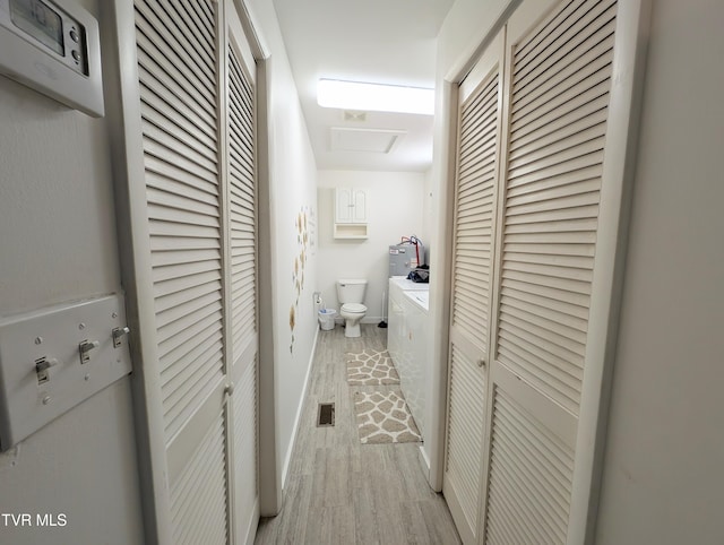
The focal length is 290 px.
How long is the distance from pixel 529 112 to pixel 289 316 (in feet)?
5.09

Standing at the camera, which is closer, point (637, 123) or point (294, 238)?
point (637, 123)

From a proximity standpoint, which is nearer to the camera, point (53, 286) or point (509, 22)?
point (53, 286)

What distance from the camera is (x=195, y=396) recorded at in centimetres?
72

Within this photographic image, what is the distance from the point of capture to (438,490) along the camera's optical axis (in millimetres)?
1574

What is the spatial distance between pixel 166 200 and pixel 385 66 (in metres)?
1.80

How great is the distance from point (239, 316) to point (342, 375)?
199cm

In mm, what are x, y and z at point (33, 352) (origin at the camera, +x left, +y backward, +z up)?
(345, -305, -84)

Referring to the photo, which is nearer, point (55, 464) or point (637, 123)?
point (55, 464)

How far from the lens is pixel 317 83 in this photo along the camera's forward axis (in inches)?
80.0

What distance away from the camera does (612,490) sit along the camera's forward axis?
583 millimetres

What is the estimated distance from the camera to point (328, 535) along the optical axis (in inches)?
52.9

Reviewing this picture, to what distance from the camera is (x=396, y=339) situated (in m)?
2.93

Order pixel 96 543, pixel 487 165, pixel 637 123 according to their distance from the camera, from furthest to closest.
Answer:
pixel 487 165 > pixel 637 123 > pixel 96 543

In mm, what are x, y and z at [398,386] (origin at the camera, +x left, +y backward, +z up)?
(-340, -2684, -1050)

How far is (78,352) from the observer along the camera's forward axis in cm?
36

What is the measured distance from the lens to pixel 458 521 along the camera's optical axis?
136 cm

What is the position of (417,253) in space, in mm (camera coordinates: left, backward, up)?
(-808, -4191, 269)

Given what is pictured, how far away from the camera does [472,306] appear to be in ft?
4.16

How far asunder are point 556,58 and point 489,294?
2.39 feet

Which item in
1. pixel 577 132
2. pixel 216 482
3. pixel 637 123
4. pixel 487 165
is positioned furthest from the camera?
pixel 487 165

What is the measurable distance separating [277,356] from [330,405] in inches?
47.1

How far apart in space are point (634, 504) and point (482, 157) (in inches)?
43.6
